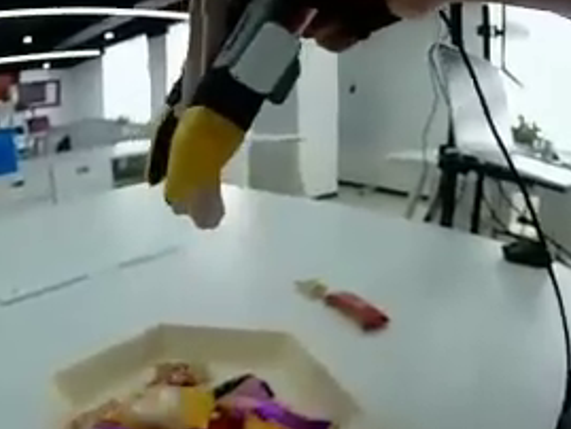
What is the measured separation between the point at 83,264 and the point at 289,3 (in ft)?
1.78

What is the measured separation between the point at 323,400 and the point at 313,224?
0.56 metres

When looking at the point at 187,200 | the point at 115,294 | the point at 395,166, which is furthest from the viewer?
the point at 395,166

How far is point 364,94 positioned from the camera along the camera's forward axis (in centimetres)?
512.0

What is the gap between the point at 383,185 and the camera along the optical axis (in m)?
5.10

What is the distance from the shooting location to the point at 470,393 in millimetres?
331

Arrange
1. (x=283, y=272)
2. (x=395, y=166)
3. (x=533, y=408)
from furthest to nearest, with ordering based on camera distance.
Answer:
(x=395, y=166) → (x=283, y=272) → (x=533, y=408)

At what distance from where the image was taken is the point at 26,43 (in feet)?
18.58

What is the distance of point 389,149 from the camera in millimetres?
5026

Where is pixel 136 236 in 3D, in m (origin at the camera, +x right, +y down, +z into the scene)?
(-0.259, 0.034, 0.758)

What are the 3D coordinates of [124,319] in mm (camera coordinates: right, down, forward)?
(-171, 109, 446)

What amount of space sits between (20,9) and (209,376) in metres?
5.70

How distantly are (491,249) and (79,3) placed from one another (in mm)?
5894

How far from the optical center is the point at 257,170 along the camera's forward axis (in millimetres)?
4448

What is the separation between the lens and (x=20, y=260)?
65.3 cm

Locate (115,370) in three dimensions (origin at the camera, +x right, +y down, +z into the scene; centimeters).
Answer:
(-13.3, 11.9, 31.7)

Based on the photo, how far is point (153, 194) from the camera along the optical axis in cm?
116.5

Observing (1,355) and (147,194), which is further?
(147,194)

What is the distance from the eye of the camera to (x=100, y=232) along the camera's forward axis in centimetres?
79.4

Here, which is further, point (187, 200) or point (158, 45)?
point (158, 45)

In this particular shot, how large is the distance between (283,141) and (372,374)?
402.6cm

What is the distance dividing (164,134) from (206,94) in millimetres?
57

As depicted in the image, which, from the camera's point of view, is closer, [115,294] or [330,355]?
[330,355]
